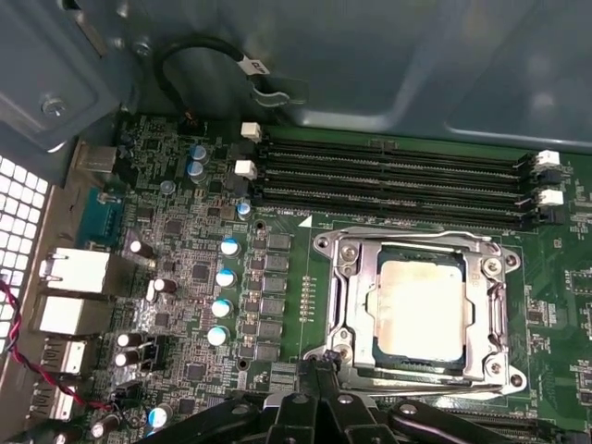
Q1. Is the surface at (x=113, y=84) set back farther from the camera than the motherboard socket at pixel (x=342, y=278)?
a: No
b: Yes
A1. a: No

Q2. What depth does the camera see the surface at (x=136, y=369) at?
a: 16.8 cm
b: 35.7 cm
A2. a: 16.8 cm

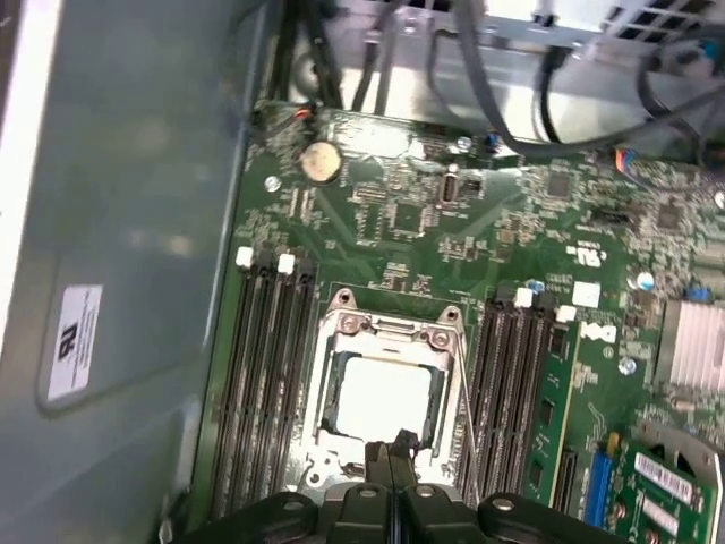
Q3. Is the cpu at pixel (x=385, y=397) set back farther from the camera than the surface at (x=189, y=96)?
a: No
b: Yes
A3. b: Yes

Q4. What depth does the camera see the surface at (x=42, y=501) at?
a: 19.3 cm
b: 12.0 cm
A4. b: 12.0 cm

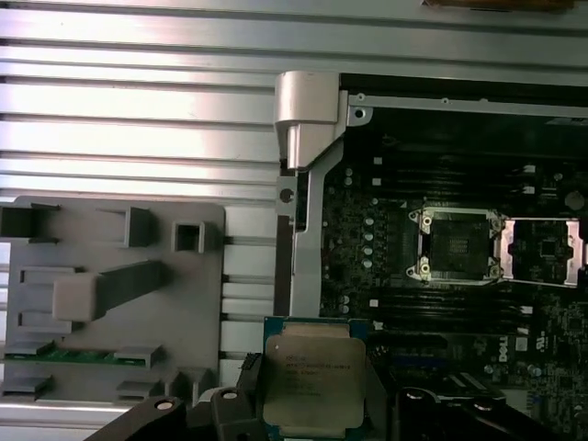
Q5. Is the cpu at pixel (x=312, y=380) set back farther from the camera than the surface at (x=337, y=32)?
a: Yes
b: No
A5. b: No

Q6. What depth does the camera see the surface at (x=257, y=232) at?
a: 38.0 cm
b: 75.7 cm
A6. a: 38.0 cm

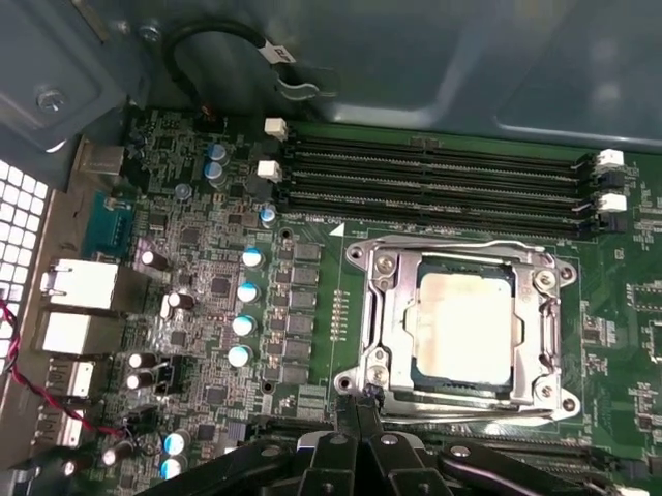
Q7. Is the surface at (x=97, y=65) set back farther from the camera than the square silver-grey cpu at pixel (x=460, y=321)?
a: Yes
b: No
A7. b: No

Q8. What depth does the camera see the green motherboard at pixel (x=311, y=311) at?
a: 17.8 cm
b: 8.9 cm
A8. a: 17.8 cm

